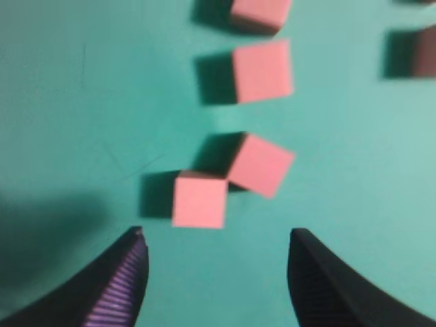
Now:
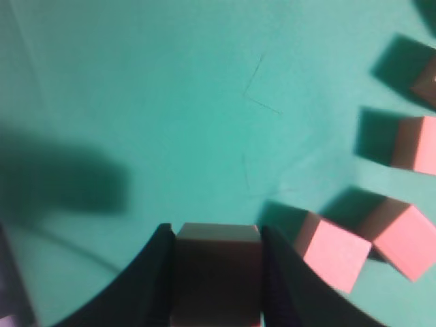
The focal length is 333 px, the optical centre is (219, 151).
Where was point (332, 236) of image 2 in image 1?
[192, 187]
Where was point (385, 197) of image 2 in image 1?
[241, 133]
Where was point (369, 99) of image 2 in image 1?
[197, 48]
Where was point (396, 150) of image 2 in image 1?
[234, 87]
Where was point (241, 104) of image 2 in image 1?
[82, 94]
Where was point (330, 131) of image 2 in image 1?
[173, 90]
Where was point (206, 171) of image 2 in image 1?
[75, 168]
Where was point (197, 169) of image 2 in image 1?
[67, 169]
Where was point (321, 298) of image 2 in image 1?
on the gripper
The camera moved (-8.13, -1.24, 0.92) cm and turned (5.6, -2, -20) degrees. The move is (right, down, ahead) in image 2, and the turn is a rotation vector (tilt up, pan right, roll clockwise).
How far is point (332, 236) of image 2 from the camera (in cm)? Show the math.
Same point in image 1: (192, 187)
Lens distortion: small
Corrected for the turn = (192, 187) rotated by (-5.6, 2, 20) degrees = (187, 210)
Disparity in x = 187 − 332 = -145 px
Pixels from centre = 187 − 219 = -32 px
Depth = (focal length × move right − pixels from centre × move ahead) / disparity = (333 × (-8.13) − (-32) × 0.92) / (-145) = (-2707.29 − (-29.44)) / (-145) = -2677.85 / (-145) = 18.5 cm
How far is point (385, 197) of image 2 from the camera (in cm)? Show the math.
Same point in image 1: (241, 133)
Lens distortion: small
Corrected for the turn = (241, 133) rotated by (-5.6, 2, 20) degrees = (252, 176)
Disparity in x = 252 − 385 = -133 px
Pixels from centre = 252 − 219 = 33 px
Depth = (focal length × move right − pixels from centre × move ahead) / disparity = (333 × (-8.13) − 33 × 0.92) / (-133) = (-2707.29 − 30.36) / (-133) = -2737.65 / (-133) = 20.6 cm
